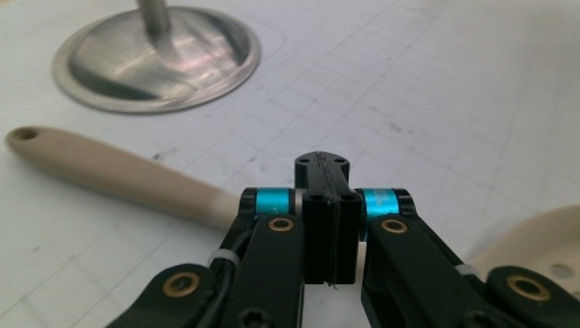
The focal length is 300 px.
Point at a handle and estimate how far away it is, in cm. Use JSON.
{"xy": [90, 163], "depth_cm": 13.9}
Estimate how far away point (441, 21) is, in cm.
30.4
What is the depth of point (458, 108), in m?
0.212
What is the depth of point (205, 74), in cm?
20.9
